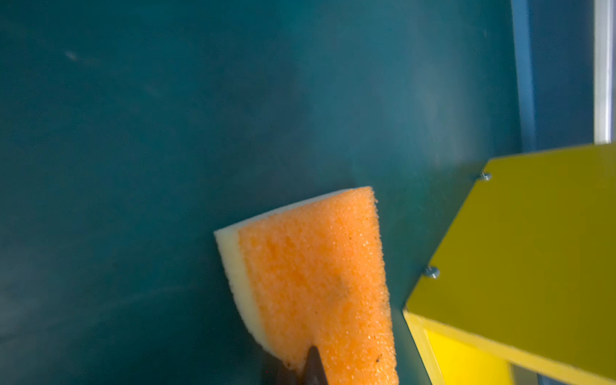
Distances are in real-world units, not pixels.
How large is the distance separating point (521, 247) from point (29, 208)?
0.230 m

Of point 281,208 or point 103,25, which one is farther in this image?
point 281,208

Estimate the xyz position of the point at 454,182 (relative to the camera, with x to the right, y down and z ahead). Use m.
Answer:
(0.126, -0.007, 0.218)

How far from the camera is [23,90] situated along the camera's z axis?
0.196 ft

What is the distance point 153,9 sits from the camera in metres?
0.080

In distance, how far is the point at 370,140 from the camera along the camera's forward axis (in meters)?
0.146

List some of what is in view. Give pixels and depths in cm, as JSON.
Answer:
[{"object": "orange-topped sponge", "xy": [316, 280], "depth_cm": 8.7}]

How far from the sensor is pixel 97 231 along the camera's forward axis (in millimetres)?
65

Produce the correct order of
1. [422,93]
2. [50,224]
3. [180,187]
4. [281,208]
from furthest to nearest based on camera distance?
1. [422,93]
2. [281,208]
3. [180,187]
4. [50,224]

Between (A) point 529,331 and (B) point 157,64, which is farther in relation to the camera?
(A) point 529,331

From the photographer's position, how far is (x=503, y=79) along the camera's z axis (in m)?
0.303

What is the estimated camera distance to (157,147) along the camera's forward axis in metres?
0.077

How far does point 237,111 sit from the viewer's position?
95 mm

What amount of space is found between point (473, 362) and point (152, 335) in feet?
0.855

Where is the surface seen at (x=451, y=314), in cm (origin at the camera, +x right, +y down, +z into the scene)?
(8.4, 6.7, 14.0)

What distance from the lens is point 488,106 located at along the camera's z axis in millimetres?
272

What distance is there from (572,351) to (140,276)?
0.577ft

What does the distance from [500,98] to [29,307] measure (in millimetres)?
392
